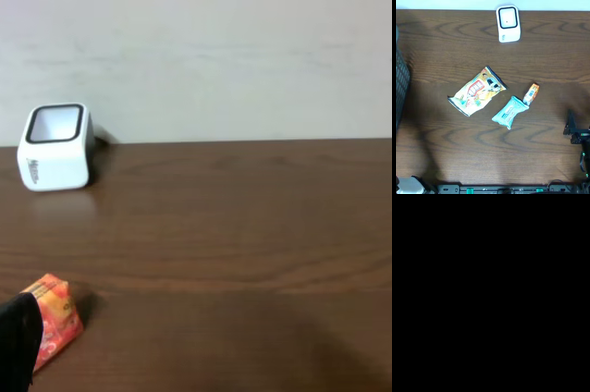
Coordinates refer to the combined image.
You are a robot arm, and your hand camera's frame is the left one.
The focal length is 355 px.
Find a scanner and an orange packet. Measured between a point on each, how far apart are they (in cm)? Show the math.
Scanner: at (55, 147), depth ≈ 44.7 cm
Orange packet: at (53, 317), depth ≈ 24.8 cm
Gap in the image plane ≈ 17.1 cm
Depth gap = 44.7 - 24.8 = 19.9 cm
Total distance = √(gap in the image plane² + depth gap²) = √(17.1² + 19.9²) = 26.2 cm
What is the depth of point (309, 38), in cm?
50.7
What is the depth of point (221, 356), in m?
0.258
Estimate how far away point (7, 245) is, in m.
0.377
